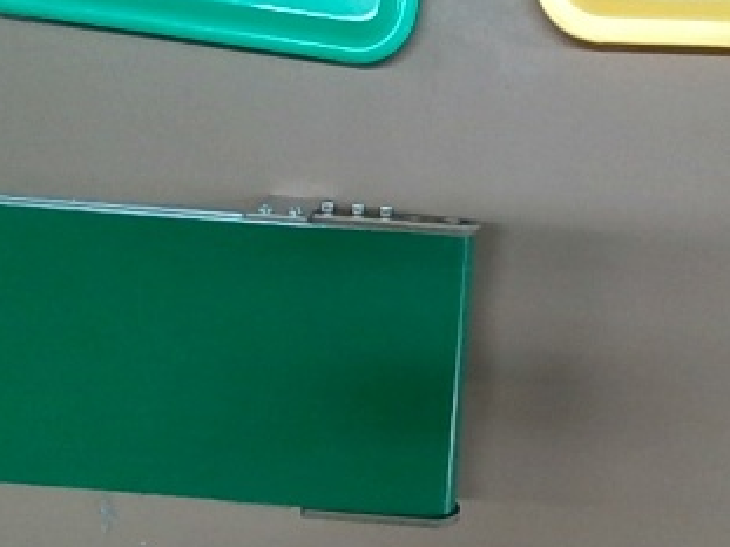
The surface at 379,393 appears at a camera distance of 0.467 m.
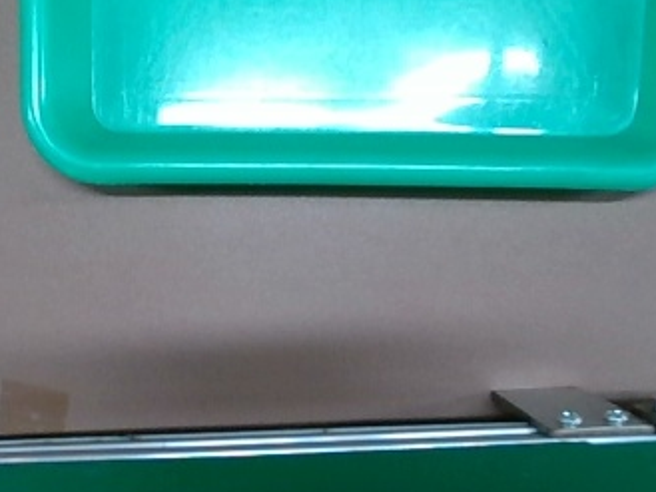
The surface at 290,126 appears at a camera distance of 0.308 m.
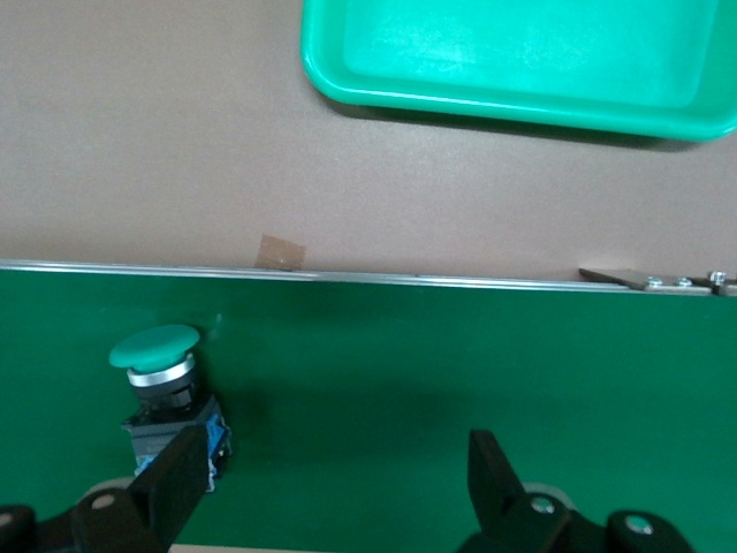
The surface at 475,52 appears at a camera distance of 0.261 m.
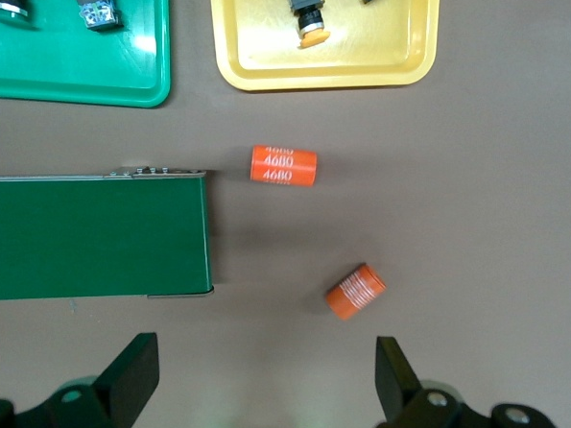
The surface at 400,30 appears at a camera distance of 0.458 m.
